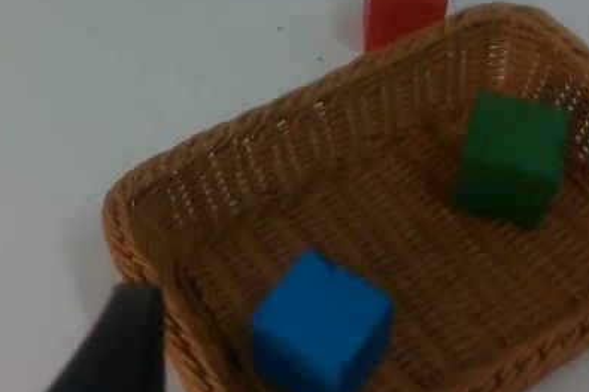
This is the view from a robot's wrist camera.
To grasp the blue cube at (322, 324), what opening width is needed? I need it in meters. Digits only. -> 0.065
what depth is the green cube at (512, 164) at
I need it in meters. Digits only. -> 0.477
